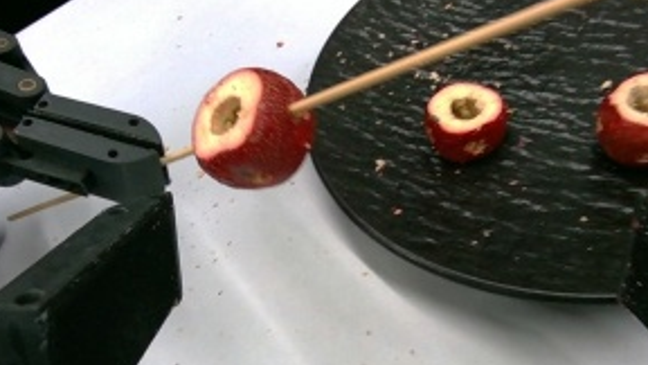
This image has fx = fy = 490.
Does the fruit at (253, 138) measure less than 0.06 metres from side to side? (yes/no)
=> Yes.
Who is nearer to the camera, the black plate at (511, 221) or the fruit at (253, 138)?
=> The fruit sits closer.
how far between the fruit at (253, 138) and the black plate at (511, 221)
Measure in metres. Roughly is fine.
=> Around 0.09 metres, point to point.
